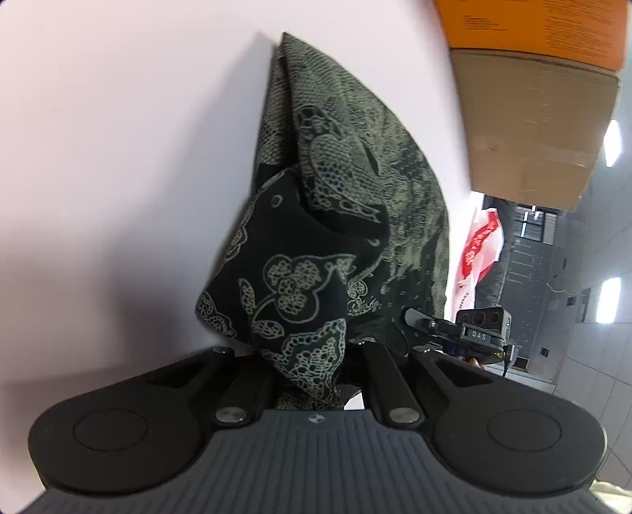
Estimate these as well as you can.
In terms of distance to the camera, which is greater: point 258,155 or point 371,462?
point 258,155

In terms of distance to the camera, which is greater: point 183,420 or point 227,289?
point 227,289

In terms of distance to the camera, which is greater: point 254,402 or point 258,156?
point 258,156

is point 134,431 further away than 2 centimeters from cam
yes

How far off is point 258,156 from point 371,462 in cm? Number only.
9.8

